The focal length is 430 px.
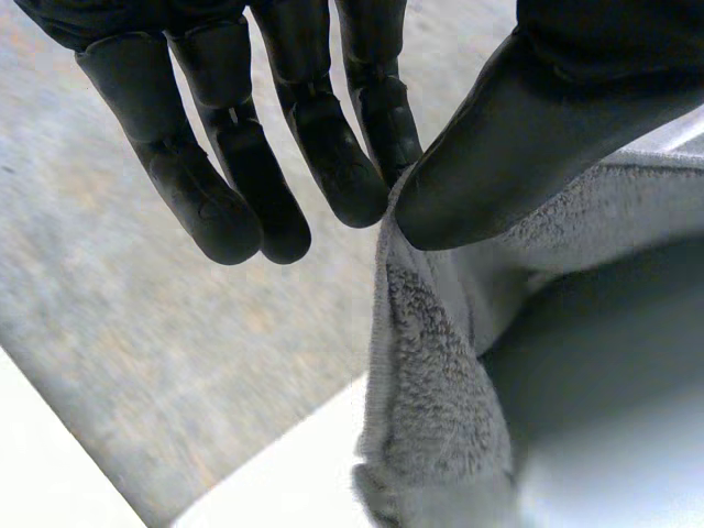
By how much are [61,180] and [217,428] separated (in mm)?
367

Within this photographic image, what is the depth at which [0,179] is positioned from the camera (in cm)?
51.5

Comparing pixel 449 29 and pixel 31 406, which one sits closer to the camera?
pixel 31 406

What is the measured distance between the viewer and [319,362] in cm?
58.3

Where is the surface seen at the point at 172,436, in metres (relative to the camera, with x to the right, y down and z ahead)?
(-0.232, 0.217, 0.551)

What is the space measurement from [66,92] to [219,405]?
0.435 m

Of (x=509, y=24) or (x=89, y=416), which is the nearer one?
(x=89, y=416)

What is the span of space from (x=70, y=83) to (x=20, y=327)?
1.002 feet

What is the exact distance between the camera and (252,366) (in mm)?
567

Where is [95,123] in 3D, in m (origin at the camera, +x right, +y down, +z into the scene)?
(-0.320, -0.179, 0.532)

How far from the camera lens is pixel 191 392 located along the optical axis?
55.5 cm

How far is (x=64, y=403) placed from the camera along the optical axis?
1.737 ft

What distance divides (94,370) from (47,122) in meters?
0.310

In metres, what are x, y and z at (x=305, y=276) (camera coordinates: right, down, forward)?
(-0.064, 0.012, 0.578)

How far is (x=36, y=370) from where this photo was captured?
1.716 ft

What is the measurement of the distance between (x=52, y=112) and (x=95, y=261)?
18.8 centimetres

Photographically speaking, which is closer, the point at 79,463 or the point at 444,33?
the point at 79,463

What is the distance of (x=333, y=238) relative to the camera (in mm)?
584

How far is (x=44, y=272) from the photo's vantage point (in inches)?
20.61

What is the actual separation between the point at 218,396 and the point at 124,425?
4.68 inches

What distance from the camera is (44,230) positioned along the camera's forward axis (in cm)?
52.3
